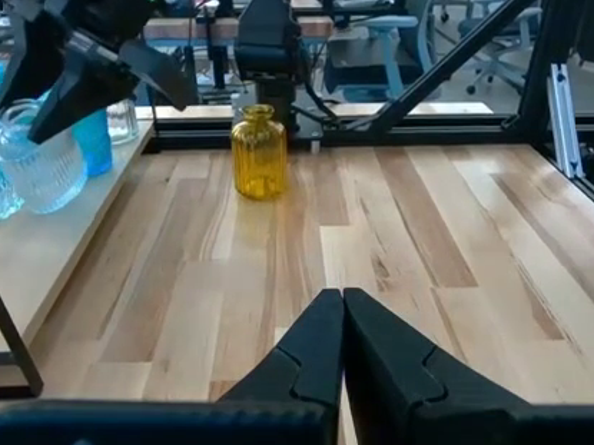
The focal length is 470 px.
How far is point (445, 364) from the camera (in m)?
0.068
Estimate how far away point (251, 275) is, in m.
0.418
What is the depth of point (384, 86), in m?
1.998
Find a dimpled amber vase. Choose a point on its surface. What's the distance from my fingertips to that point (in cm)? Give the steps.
Where the fingertips would meet: pixel (346, 311), depth ≈ 11.0 cm
Dimpled amber vase: pixel (258, 135), depth ≈ 50.3 cm
Forward = object depth - fingertip depth = 50.3 - 11.0 = 39.3 cm
Right of the fingertips ≈ -5.9 cm
Down from the fingertips ≈ -12.2 cm
Distance = sqrt(forward^2 + right^2 + down^2) = sqrt(39.3^2 + (-5.9)^2 + (-12.2)^2) = 41.6 cm
